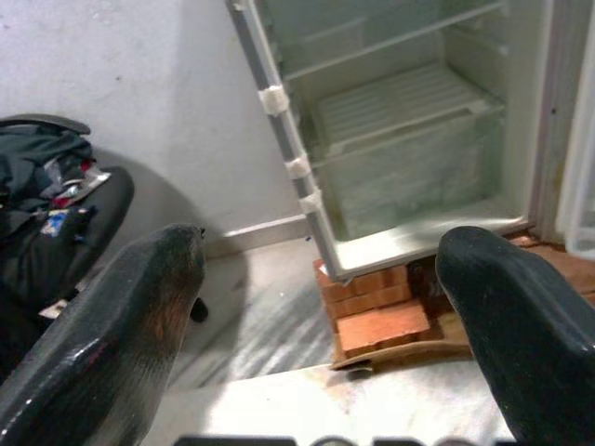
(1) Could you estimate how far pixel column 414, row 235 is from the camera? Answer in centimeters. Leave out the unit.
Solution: 81.3
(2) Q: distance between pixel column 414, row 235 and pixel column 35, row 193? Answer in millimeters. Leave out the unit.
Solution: 841
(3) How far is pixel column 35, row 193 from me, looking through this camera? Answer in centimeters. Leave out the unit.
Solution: 83.5
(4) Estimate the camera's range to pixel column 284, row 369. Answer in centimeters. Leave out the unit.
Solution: 92.5
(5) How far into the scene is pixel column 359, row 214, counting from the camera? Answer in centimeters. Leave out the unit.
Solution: 81.9
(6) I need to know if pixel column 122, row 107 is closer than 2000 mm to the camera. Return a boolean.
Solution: true
